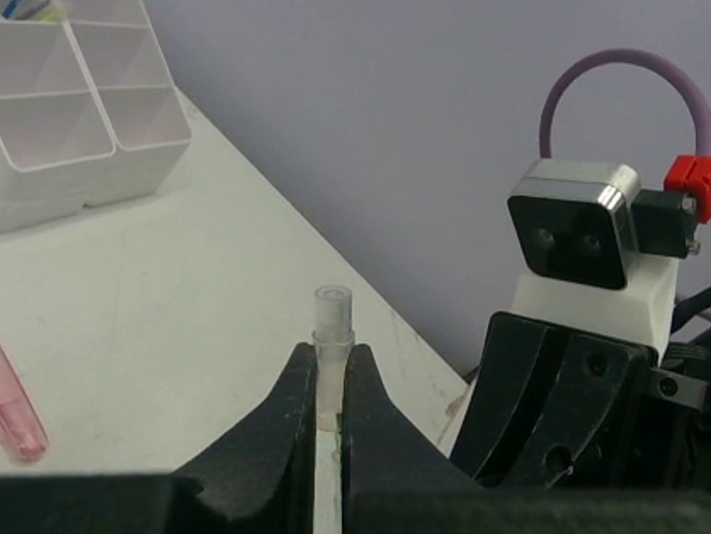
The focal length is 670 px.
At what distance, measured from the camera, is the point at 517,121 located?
0.688 metres

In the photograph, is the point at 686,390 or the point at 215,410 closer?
the point at 686,390

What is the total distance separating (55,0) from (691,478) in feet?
1.736

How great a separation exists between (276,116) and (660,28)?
1.392 ft

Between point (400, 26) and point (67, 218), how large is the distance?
0.391 meters

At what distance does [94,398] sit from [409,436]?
1.351 feet

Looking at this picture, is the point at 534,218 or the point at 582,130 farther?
the point at 582,130

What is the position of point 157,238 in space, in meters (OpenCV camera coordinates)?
(-0.177, -0.025, 0.595)

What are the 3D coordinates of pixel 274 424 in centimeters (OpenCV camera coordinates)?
(-1.2, 2.3, 9.8)

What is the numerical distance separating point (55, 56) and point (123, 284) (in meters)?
0.185

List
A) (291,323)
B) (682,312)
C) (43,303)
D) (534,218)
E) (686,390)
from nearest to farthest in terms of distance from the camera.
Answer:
1. (686,390)
2. (534,218)
3. (682,312)
4. (43,303)
5. (291,323)

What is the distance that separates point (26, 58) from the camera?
1.677 feet

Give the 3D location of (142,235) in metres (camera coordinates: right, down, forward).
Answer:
(-0.188, -0.028, 0.588)

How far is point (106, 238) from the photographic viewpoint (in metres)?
0.558

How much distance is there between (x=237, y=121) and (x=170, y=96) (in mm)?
226

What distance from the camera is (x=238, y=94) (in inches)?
31.94

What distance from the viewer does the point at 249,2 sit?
0.768 meters

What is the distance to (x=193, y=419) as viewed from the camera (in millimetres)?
491

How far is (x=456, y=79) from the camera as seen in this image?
27.55 inches

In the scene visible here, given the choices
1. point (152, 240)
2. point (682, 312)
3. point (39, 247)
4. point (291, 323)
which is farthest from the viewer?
point (291, 323)

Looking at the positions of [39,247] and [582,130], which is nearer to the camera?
[39,247]

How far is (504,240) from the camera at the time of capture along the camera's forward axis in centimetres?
73.4

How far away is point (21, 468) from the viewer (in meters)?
0.393
